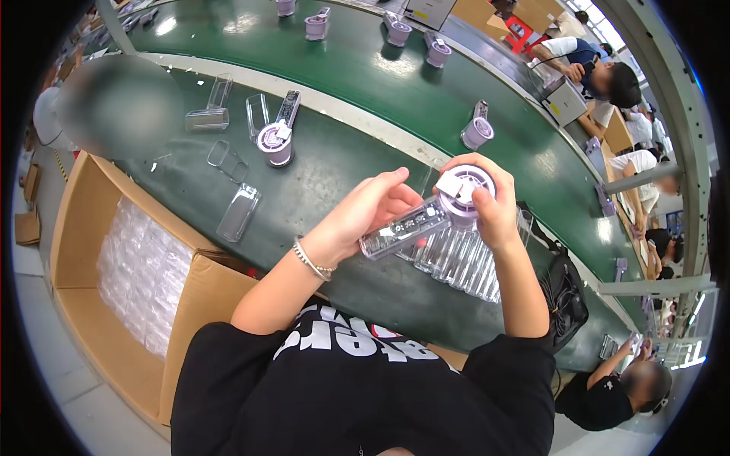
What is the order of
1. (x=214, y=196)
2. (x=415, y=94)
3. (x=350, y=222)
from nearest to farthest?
(x=350, y=222), (x=214, y=196), (x=415, y=94)

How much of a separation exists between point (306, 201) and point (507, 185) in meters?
0.306

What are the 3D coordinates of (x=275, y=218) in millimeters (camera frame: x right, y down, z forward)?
(-158, -17, 373)

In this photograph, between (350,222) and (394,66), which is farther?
(394,66)

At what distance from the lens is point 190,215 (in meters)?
0.337

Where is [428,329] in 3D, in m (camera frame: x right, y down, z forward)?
(0.110, 0.189, 0.399)

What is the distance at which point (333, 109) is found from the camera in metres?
0.409

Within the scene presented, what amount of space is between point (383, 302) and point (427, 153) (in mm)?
297

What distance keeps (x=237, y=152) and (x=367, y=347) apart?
38.8 cm

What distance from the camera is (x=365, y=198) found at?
0.213m

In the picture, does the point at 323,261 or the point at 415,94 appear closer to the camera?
the point at 323,261

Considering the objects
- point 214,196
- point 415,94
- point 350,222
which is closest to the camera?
point 350,222

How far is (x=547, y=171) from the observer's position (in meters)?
0.516

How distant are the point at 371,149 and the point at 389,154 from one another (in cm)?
3.6

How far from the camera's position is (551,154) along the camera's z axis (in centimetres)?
53.6

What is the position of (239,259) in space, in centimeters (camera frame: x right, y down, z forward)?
(-22.8, 5.5, 36.3)

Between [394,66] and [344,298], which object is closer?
[344,298]

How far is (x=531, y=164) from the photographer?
20.02 inches

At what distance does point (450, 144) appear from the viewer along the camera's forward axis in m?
0.457

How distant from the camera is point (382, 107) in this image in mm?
443

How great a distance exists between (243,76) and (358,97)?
11.32 inches

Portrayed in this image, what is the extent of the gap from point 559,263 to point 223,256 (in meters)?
0.769

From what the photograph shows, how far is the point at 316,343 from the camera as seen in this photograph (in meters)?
0.224
